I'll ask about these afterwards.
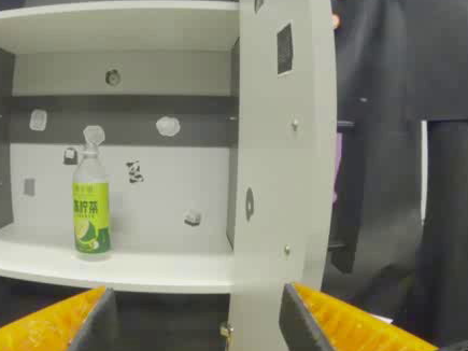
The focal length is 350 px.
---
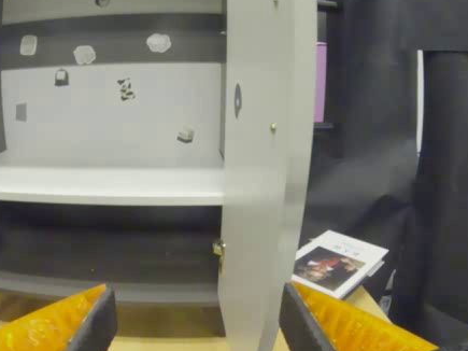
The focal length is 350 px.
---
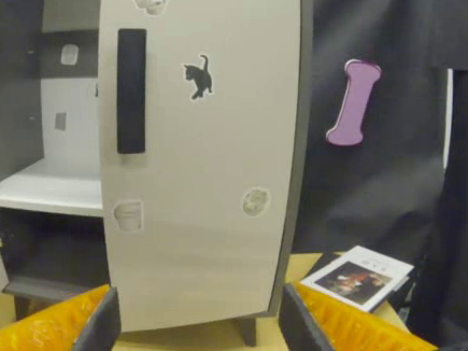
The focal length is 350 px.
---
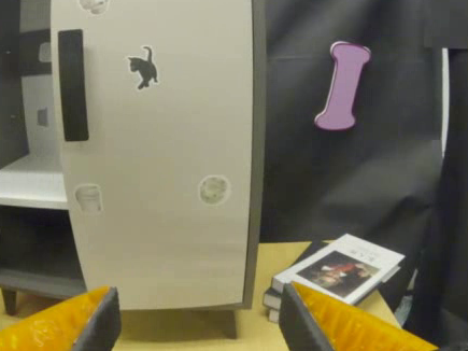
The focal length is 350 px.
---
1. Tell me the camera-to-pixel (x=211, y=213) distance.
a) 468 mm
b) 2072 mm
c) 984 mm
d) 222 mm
a
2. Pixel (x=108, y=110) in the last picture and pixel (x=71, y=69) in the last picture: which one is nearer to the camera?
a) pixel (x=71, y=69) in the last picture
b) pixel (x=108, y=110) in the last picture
a
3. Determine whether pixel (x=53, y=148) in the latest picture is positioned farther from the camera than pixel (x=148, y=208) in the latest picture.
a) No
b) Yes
b
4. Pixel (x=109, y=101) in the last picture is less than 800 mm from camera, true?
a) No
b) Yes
b
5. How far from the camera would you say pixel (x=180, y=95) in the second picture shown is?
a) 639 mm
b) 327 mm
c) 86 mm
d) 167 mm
a
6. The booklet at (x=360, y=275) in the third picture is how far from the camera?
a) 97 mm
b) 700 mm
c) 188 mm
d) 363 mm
b
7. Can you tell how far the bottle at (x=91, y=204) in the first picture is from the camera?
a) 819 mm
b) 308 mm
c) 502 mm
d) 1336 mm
c
